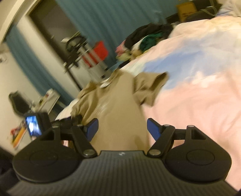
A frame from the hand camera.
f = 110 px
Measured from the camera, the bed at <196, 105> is 23.0 cm away.
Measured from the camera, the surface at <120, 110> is 37.5 cm away.
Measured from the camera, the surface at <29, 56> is 151.8 cm away.
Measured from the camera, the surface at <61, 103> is 191.8 cm away.
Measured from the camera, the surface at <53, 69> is 180.7 cm away.
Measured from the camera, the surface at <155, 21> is 142.0 cm away.
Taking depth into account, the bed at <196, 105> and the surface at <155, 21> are 169.3 cm apart.
